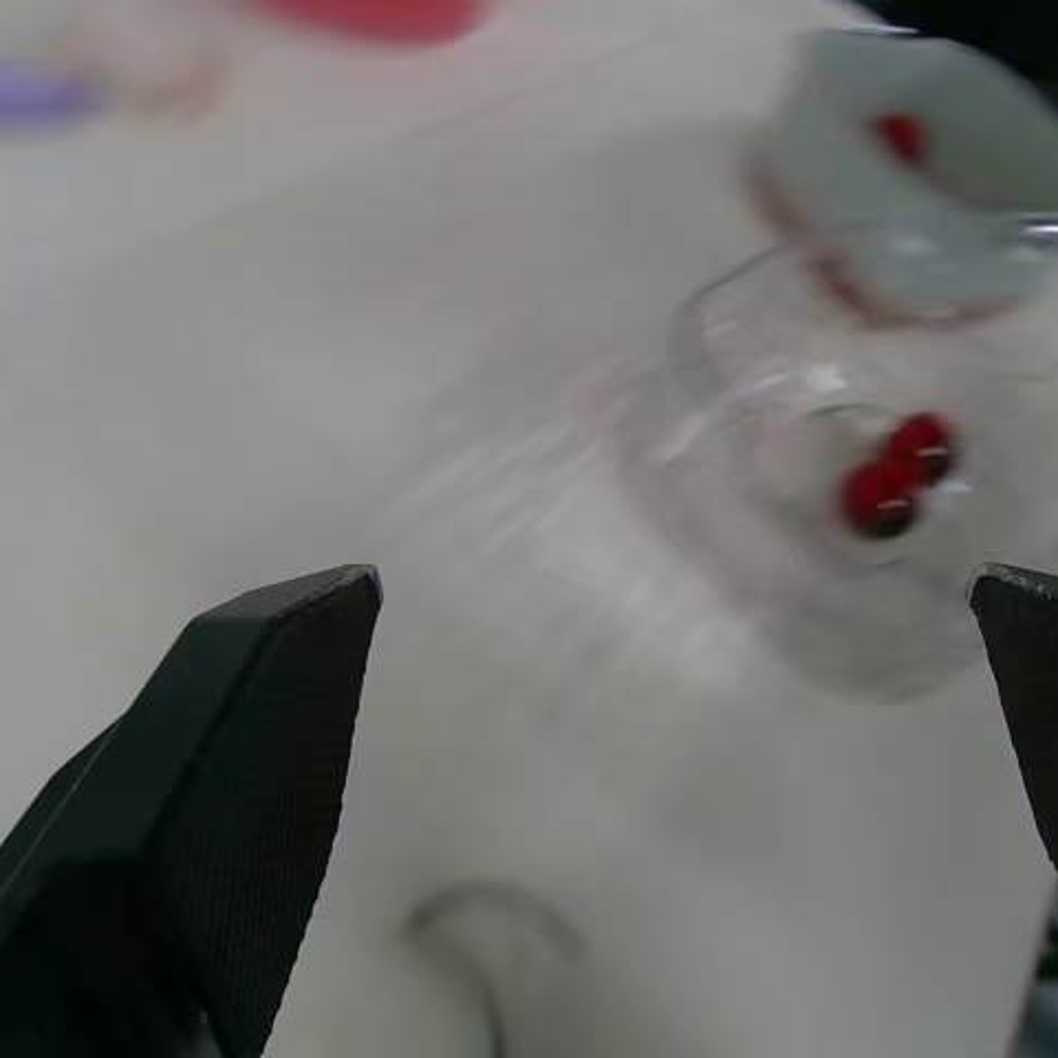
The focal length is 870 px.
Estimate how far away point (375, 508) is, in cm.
28.7
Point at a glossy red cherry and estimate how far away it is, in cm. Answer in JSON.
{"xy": [920, 439], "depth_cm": 34.6}
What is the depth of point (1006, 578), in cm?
9.2
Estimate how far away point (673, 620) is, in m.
0.295
